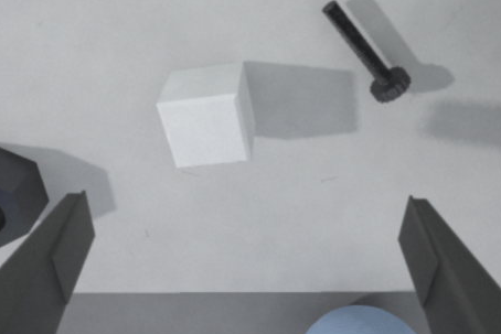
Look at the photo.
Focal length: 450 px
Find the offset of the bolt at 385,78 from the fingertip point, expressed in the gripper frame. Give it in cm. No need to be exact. 5 cm right; 1 cm up; 5 cm forward.
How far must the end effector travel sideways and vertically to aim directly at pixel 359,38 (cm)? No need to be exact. 4 cm right; 3 cm up.
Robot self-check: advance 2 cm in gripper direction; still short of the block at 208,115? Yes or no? Yes.
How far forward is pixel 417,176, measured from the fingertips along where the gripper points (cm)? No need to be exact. About 6 cm.
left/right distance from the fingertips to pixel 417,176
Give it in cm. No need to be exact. 7 cm right.
